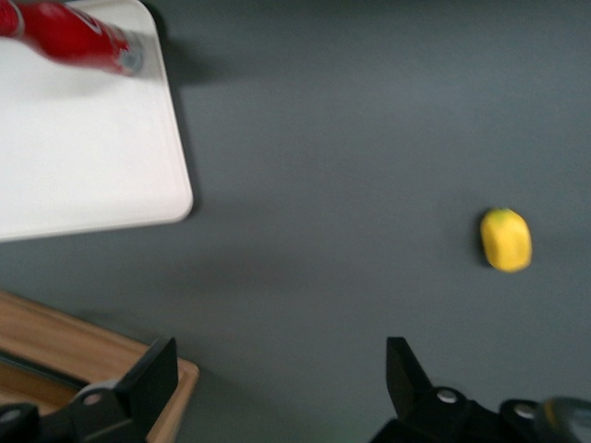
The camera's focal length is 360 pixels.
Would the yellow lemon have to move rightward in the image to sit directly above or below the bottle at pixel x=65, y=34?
no
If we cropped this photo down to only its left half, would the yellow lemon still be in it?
no
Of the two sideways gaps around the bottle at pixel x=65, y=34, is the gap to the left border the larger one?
no
